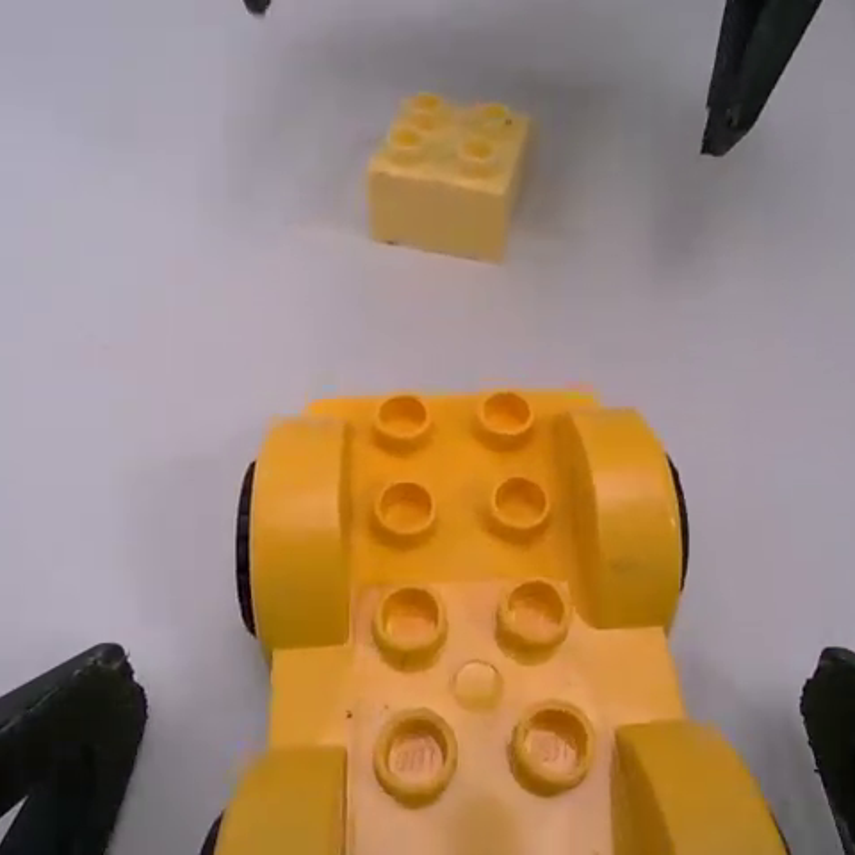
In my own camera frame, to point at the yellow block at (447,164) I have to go up.
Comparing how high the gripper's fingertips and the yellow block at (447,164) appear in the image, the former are lower.
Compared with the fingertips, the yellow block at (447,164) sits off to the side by 0.5 cm left.
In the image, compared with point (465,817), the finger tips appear higher.
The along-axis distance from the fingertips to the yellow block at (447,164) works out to 9.5 cm.
